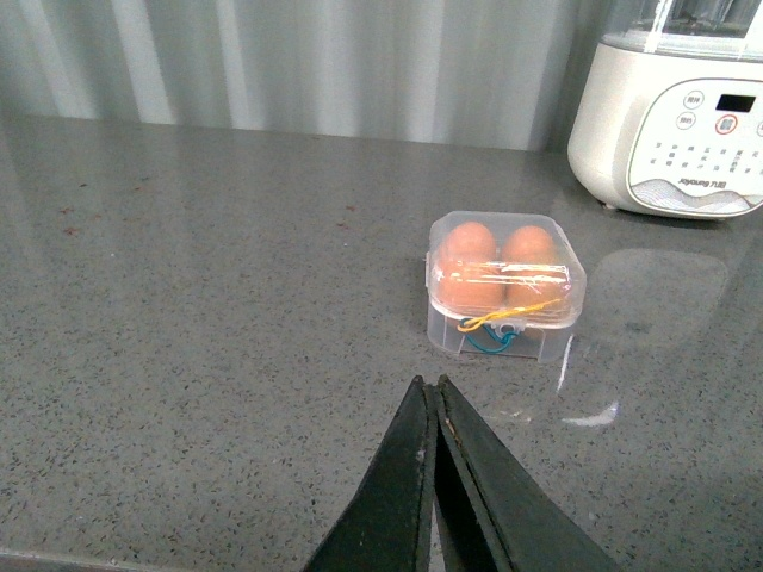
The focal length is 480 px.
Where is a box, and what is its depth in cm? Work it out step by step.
Pixel: (504, 271)
Edges: (426, 281), (585, 290)
Size in pixels = √((585 − 426)² + (290 − 281)²) = 159 px
Actual size ≈ 9.9 cm
Depth = focal length × actual size / size in pixels = 480 × 9.9 / 159 = 29.9 cm
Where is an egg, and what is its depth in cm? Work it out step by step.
Pixel: (470, 288)
Edges: (435, 287), (503, 287)
Size in pixels = 503 − 435 = 68 px
Actual size ≈ 4.2 cm
Depth = focal length × actual size / size in pixels = 480 × 4.2 / 68 = 29.6 cm
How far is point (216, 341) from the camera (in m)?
0.317
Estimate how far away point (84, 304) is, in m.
0.345
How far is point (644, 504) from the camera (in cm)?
23.1
